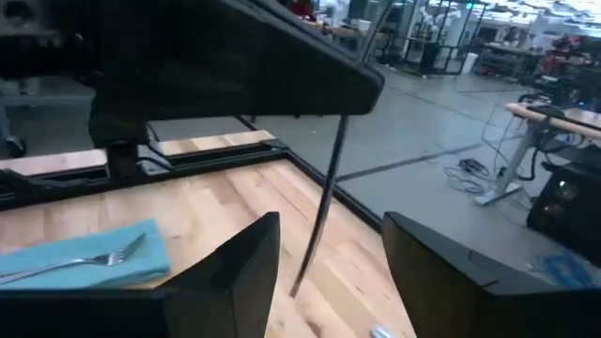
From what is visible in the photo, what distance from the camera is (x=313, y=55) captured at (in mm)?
89

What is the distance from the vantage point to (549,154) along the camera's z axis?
2286mm

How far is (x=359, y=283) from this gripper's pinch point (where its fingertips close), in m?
0.391

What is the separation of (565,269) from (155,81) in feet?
8.345

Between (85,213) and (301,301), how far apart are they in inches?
15.31

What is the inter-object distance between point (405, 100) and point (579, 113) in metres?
2.957

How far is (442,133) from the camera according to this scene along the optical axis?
3.908 metres

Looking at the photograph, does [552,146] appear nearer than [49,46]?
No

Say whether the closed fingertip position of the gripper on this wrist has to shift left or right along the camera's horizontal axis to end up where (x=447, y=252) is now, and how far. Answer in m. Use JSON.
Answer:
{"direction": "right", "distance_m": 0.025}

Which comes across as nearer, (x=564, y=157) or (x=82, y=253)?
(x=82, y=253)

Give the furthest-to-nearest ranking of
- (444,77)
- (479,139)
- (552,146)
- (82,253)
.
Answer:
(444,77) > (479,139) > (552,146) > (82,253)

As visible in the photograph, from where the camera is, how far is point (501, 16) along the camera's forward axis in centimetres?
477.5

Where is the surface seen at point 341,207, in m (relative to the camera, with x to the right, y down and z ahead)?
(0.083, 0.076, 0.638)

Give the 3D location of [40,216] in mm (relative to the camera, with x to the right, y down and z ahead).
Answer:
(-421, 73, 488)

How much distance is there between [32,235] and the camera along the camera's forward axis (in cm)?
45.1

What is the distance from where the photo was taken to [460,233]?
209.7cm

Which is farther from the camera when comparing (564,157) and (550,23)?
(550,23)

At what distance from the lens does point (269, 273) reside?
8.6 centimetres

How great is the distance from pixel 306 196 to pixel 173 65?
57.5 centimetres

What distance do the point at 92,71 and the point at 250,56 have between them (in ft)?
0.144

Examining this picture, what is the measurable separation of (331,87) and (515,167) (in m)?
3.152

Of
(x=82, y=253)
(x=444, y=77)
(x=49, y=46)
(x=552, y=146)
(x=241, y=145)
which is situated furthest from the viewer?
(x=444, y=77)

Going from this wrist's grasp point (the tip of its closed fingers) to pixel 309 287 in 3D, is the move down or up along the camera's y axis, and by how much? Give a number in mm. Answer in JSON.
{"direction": "down", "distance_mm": 150}

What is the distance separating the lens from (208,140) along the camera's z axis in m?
0.818

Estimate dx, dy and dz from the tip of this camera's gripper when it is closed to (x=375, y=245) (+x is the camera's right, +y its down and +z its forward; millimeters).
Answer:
(121, 114, 436)

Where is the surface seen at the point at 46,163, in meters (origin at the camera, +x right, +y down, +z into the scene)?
(-0.512, -0.015, 0.606)

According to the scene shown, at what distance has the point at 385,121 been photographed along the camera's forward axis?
4.029 m
